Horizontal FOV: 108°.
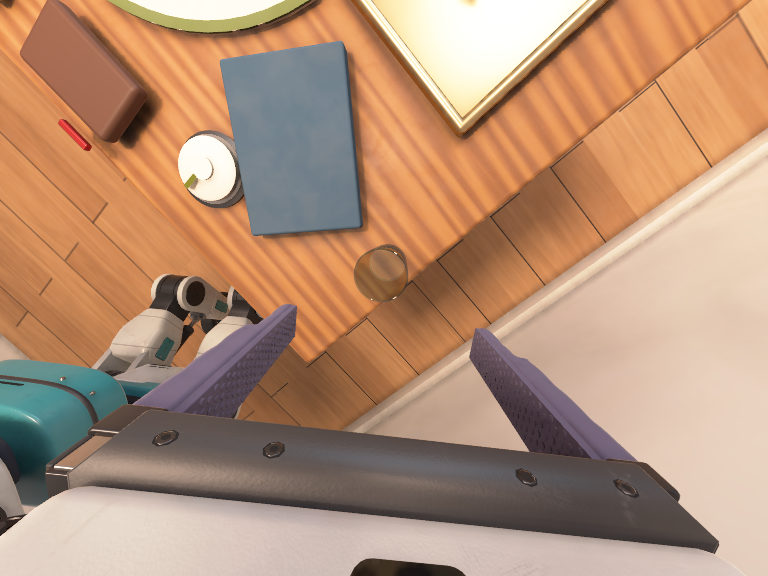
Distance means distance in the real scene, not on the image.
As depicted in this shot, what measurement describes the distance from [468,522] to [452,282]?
4.030 feet

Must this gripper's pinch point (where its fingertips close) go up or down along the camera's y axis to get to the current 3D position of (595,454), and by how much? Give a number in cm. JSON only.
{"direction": "down", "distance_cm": 2.2}

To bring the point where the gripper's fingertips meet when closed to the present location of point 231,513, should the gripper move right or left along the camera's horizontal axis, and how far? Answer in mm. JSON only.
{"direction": "left", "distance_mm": 27}

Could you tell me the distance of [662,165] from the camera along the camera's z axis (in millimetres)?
1058

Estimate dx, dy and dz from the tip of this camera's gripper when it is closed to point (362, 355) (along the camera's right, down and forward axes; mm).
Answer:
(-106, 299, 1175)

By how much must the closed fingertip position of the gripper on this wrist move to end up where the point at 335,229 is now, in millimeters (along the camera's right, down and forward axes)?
(-81, -128, 258)

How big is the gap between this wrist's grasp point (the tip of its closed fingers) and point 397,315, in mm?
1112

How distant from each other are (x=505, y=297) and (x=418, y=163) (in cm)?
95.6

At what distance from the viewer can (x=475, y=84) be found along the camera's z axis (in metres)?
0.407

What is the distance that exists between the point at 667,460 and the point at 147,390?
3.478 ft

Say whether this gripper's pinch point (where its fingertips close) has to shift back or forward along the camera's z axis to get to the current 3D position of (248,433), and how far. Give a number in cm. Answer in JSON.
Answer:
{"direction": "back", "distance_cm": 13.8}

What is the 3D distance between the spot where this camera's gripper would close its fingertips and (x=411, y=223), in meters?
0.306

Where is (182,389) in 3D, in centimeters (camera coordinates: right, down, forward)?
(-6.8, 3.4, 9.5)

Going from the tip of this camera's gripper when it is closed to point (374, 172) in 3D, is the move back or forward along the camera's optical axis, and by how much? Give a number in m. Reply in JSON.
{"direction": "forward", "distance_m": 0.254}

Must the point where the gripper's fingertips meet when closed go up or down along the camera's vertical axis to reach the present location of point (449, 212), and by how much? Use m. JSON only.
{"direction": "up", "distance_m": 0.156}

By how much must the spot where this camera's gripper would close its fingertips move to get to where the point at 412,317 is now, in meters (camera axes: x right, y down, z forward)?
(0.131, 0.105, 1.101)

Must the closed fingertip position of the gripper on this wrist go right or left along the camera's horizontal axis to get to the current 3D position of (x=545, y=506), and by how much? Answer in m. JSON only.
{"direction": "right", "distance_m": 0.033}

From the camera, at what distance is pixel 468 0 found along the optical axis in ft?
1.258

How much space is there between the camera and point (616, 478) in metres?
0.069

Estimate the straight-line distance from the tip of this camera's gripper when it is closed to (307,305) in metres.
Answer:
0.355
